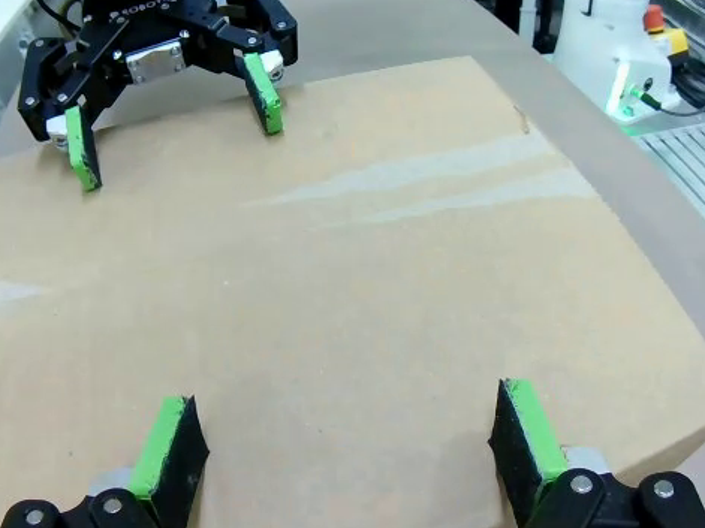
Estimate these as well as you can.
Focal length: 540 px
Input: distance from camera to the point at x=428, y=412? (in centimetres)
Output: 15.7 centimetres.
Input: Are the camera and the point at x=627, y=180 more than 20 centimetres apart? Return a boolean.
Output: True
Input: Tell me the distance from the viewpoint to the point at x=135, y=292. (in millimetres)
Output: 191 millimetres.
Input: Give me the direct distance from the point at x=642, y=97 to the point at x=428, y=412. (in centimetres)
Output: 64.0 centimetres.
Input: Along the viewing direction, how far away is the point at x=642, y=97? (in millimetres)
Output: 621 millimetres.
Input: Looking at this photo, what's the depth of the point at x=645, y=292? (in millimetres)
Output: 179 millimetres.
